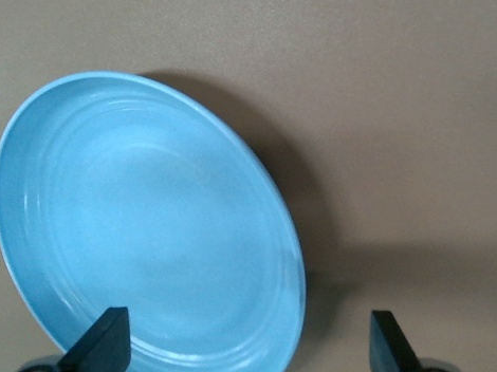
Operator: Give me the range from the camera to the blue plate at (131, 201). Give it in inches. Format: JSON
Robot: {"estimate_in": 9.0}
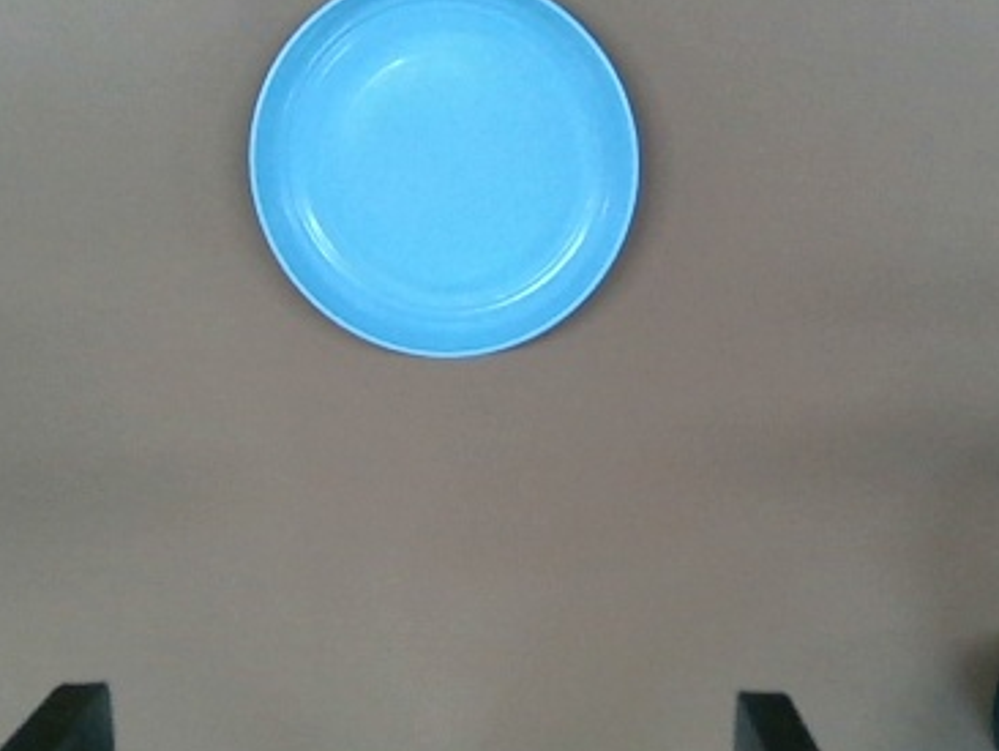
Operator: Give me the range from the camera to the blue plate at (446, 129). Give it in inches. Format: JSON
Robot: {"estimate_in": 21.6}
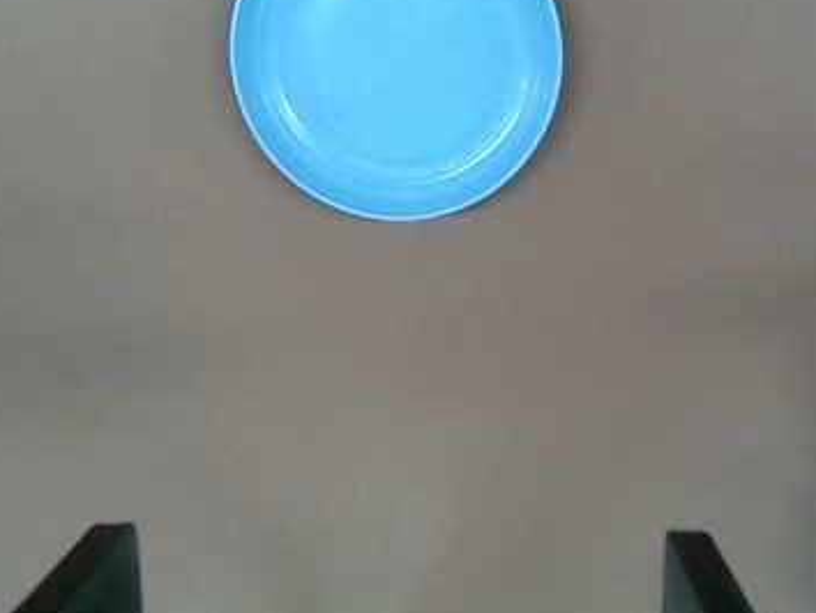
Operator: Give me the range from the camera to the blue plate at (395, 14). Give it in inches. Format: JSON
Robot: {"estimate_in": 21.2}
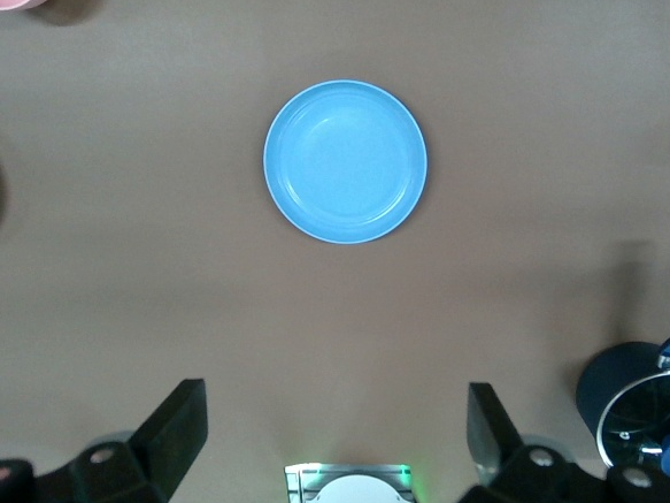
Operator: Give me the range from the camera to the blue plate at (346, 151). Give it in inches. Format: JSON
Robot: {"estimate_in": 21.7}
